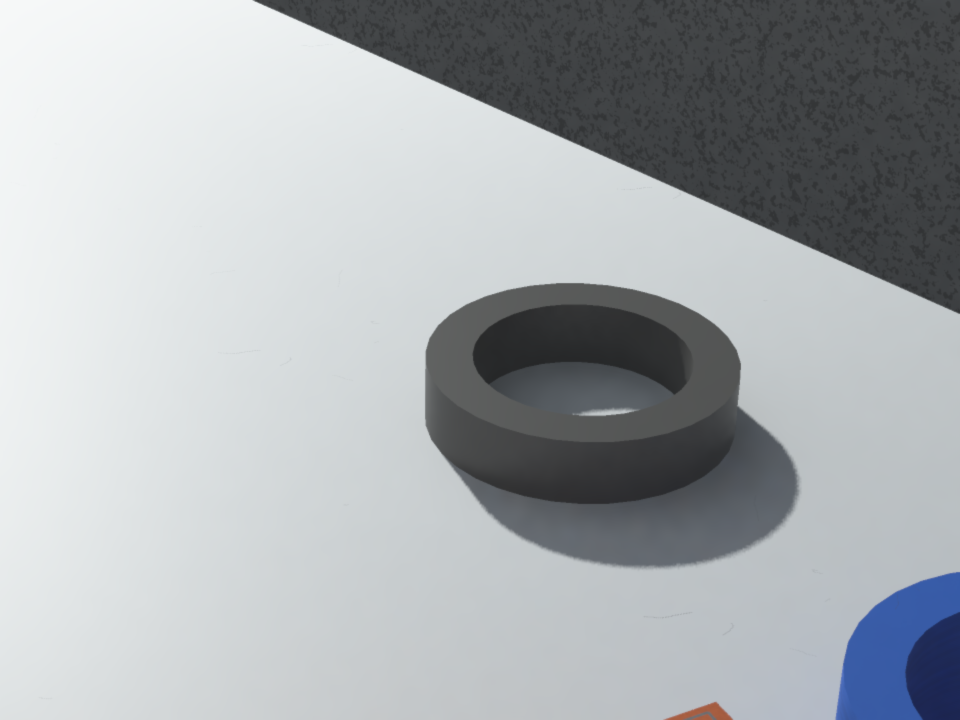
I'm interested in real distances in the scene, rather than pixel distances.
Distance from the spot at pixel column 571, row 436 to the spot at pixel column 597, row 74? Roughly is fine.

~25 inches.

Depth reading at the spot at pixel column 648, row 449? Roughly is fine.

~27 inches.

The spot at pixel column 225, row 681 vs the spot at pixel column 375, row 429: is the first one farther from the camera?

No.

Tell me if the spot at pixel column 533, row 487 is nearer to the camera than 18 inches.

No.

